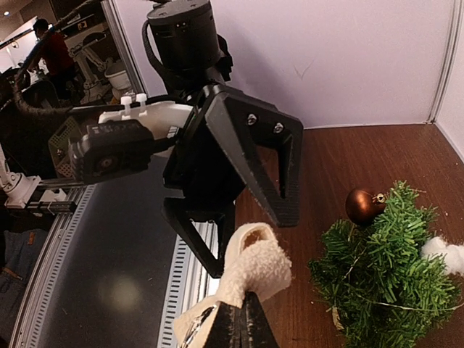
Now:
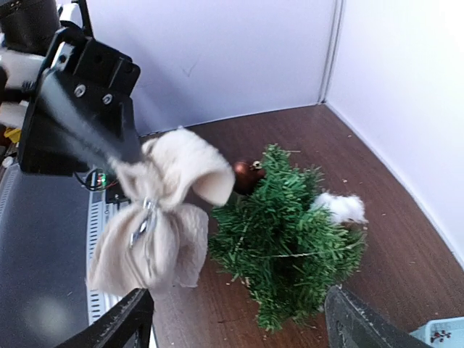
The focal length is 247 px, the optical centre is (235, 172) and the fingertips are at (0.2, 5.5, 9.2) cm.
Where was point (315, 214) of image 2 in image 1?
[431, 266]
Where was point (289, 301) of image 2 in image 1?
[374, 342]
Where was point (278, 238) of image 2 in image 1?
[387, 281]
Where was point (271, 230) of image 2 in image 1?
[383, 273]
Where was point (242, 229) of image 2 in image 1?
[350, 261]
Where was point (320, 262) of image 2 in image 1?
[421, 314]
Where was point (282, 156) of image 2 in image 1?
[410, 196]
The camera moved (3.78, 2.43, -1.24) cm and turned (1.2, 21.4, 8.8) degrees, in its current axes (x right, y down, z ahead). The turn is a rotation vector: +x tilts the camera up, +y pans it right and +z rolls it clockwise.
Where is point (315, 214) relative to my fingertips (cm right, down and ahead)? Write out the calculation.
Same point in image 1: (431, 266)
Lens distortion: too large to triangulate
Depth ≈ 22.4 cm
Right of the camera ≈ 7.6 cm
Down from the camera ≈ 4.0 cm
From the fingertips = (right, down, depth) − fingertips = (7.6, 4.0, 22.4) − (0.2, 5.5, 9.2) = (7.4, -1.5, 13.2) cm
Between the fingers? no
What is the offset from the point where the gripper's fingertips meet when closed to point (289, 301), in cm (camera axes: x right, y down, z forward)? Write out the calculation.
Same point in image 1: (374, 342)
Lens distortion: too large to triangulate
Depth ≈ 25.3 cm
Right of the camera ≈ 6.2 cm
Down from the camera ≈ 14.9 cm
From the fingertips = (right, down, depth) − fingertips = (6.2, 14.9, 25.3) − (0.2, 5.5, 9.2) = (6.0, 9.4, 16.1) cm
Between the fingers? no
